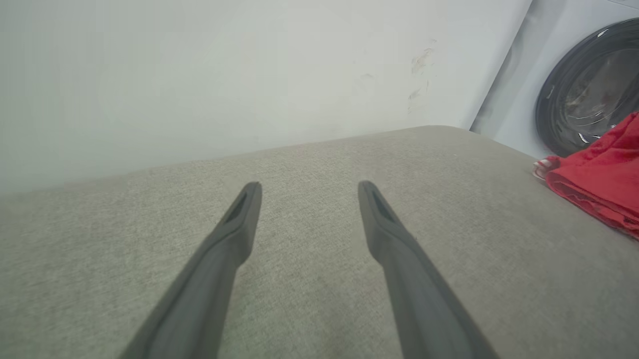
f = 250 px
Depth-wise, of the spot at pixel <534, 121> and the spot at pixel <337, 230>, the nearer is the spot at pixel <337, 230>.
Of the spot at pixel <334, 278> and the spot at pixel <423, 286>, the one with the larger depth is the spot at pixel <334, 278>.
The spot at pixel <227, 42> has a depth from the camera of 35.9 centimetres.
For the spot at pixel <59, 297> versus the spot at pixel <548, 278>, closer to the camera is the spot at pixel <59, 297>.
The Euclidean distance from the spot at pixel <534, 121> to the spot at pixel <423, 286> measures 116.3 centimetres.
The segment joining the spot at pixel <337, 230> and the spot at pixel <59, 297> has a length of 17.2 centimetres.
